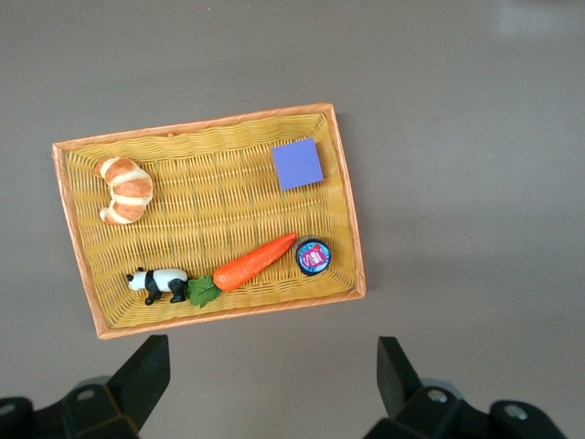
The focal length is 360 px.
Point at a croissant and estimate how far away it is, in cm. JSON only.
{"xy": [129, 182], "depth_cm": 50.0}
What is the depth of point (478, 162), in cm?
57.4
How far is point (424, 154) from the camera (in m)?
0.569
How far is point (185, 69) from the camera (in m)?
0.543
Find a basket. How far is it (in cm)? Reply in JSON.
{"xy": [218, 205], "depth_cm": 55.6}
